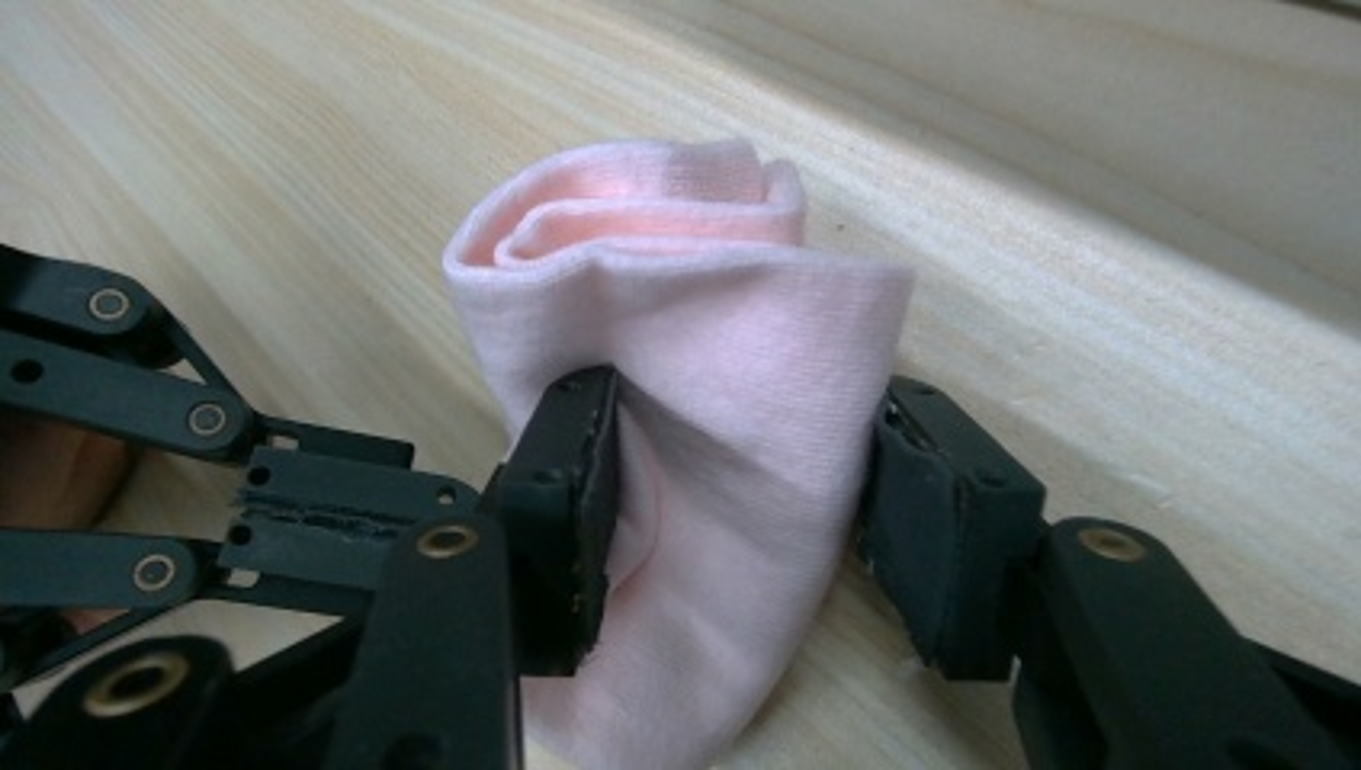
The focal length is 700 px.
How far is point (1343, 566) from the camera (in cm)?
9.1
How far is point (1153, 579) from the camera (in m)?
0.06
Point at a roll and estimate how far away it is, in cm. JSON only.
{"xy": [707, 322], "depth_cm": 7.8}
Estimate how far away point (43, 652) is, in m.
0.10
